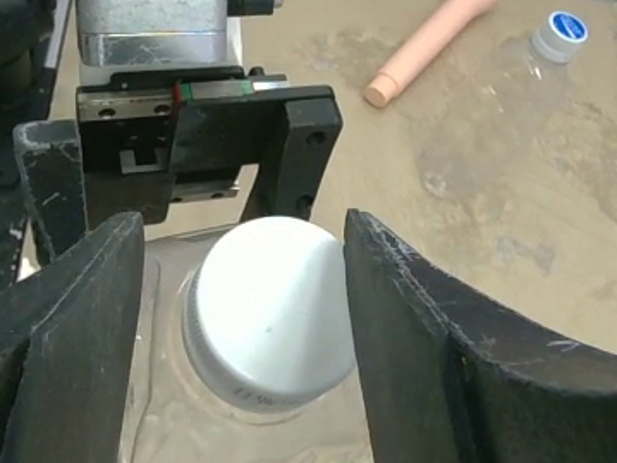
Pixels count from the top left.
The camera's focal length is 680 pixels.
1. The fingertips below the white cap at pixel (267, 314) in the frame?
no
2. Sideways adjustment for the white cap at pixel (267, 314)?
right: 0.2 inches
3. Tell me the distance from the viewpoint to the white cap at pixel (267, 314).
5.4 inches
